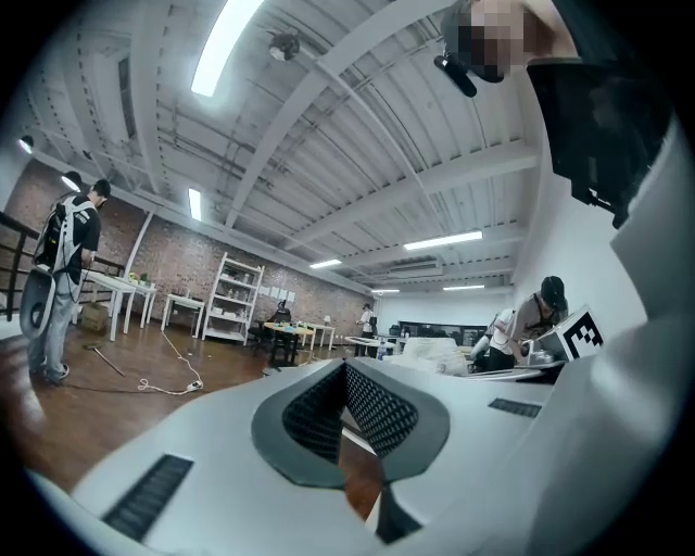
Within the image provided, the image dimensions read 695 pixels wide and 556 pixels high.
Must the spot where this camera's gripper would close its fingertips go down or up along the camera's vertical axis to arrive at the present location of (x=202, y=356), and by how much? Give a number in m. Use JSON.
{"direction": "down", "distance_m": 1.340}

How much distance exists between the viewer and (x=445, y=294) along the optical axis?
5416mm

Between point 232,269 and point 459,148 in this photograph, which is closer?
point 459,148

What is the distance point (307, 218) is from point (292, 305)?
3.03 meters

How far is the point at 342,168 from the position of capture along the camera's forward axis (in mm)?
2071

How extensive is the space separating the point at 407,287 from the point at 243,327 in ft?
18.84

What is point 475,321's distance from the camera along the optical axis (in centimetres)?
454.1

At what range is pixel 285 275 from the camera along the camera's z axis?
521.3 centimetres

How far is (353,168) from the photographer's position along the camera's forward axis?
2.05m

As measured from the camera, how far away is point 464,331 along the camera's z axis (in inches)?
186.81

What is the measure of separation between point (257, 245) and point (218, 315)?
2266 mm

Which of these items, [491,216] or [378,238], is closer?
[491,216]

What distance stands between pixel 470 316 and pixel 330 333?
5.21m

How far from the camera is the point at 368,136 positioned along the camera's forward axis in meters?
1.54

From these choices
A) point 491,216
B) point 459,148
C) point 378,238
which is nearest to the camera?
point 459,148

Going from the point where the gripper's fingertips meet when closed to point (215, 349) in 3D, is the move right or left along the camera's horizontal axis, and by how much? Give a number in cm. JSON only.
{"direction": "left", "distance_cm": 261.7}

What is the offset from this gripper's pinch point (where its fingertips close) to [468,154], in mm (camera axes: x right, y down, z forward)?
(1442, -1455, 1263)

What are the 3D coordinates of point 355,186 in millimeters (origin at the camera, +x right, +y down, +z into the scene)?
(178, -1380, 2360)

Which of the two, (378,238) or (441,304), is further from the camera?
(441,304)

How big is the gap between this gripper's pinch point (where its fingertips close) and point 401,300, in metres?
6.87

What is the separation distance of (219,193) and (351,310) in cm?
633.4

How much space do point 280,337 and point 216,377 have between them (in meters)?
2.36

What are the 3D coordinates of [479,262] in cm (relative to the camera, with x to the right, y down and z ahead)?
(387.9, -35.7, 390.4)

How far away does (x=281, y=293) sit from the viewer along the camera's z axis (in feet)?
16.54

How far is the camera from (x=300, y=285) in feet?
18.27

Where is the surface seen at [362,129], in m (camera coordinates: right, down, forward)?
(0.202, -1.632, 1.476)

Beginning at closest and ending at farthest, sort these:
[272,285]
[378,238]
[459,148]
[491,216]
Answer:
1. [459,148]
2. [491,216]
3. [378,238]
4. [272,285]
